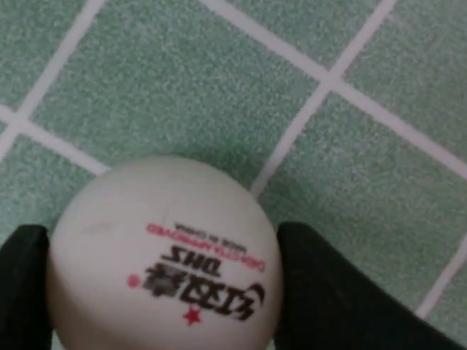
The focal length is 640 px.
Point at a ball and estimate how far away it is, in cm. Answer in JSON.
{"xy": [164, 271], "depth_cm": 9.2}
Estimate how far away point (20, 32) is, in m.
0.118
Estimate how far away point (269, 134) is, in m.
0.129
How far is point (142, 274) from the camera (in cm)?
9.2
